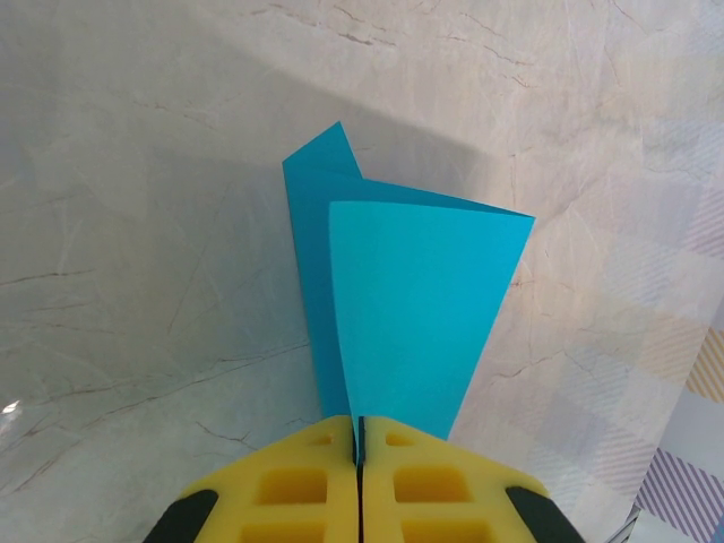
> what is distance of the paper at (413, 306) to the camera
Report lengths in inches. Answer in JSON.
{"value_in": 5.7}
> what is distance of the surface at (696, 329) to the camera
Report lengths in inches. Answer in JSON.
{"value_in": 18.8}
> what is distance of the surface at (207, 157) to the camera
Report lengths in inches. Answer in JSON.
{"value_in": 3.7}
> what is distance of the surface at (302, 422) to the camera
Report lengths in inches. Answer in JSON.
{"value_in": 5.3}
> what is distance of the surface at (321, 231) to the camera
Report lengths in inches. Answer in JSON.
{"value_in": 4.6}
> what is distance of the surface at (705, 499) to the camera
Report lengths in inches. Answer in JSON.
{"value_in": 21.9}
